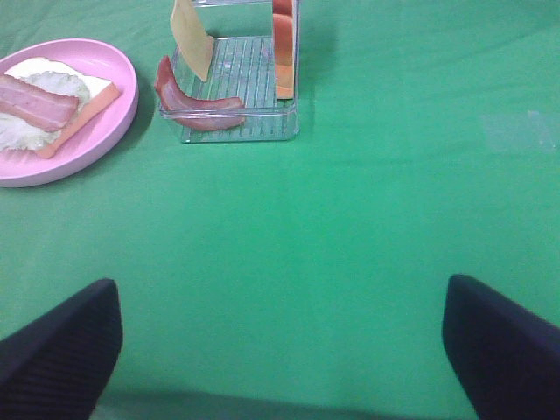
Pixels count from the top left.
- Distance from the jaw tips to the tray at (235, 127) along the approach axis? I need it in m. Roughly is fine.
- 0.33 metres.
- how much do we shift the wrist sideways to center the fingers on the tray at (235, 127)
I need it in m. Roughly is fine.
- Left 0.04 metres.
